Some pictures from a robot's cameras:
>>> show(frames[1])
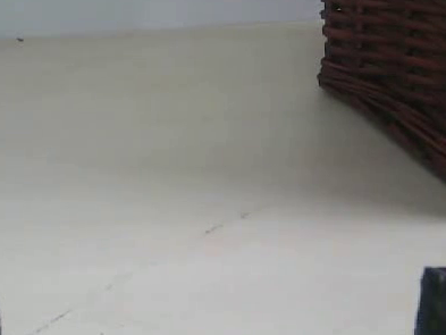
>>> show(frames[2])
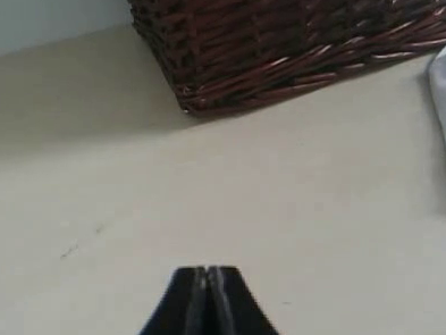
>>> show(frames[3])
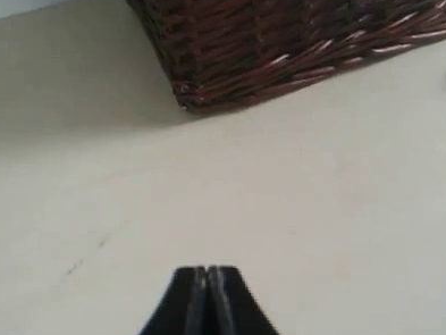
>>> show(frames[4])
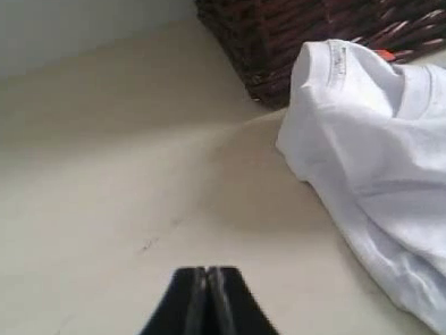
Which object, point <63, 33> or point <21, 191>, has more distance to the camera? point <63, 33>
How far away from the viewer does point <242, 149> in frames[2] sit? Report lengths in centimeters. ~43.3 cm
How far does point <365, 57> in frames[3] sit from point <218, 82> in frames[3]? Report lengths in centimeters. ~13.5 cm
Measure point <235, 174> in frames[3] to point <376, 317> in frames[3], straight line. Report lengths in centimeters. ~14.3 cm
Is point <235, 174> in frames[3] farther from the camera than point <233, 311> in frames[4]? yes
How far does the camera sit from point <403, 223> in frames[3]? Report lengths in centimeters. ~37.7 cm
